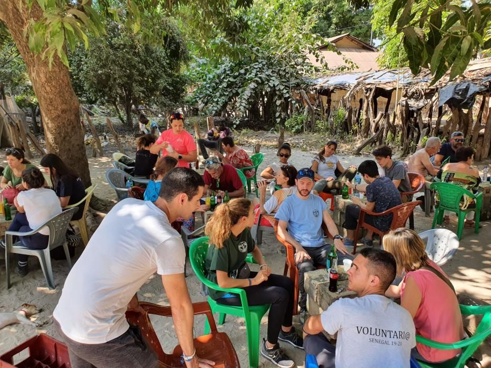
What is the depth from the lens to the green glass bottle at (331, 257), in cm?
309.0
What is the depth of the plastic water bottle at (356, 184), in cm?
530.9
